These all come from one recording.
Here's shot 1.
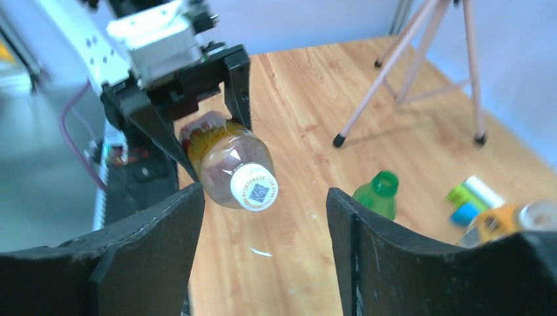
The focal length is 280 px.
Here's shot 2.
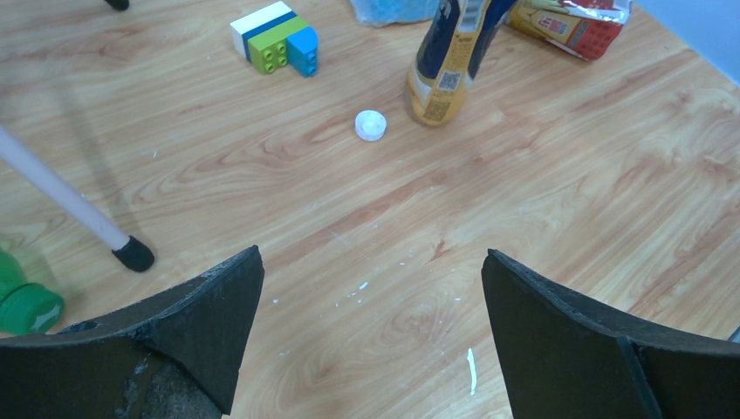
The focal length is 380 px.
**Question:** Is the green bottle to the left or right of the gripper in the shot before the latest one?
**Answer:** Right.

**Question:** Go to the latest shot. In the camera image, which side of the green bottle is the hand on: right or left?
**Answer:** Right.

